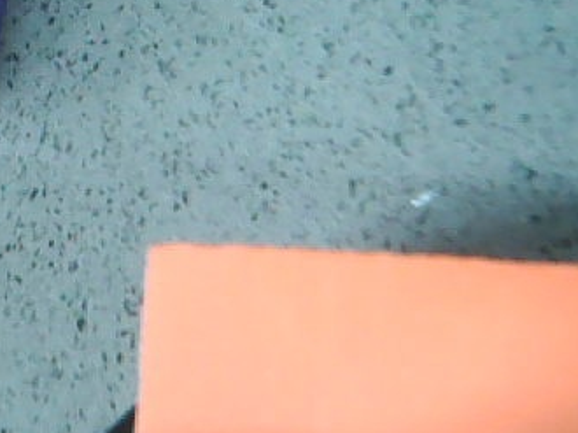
Tell me: point x=344, y=172 or point x=16, y=186, which is nearer the camera?
Point x=344, y=172.

Let me know the depth of point x=14, y=104.
Approx. 9.7 inches.

What distance separates point x=493, y=109 from the camera?
Approx. 7.5 inches.

Let me know the depth of point x=382, y=95.
Approx. 8.0 inches.

Is it point x=198, y=223 or point x=226, y=414 that's farther from the camera?
Point x=198, y=223.

Please give distance of point x=16, y=186 from point x=493, y=109.
Approx. 5.1 inches.

Give me the direct distance from point x=226, y=414 to point x=382, y=95.
Approx. 5.1 inches.

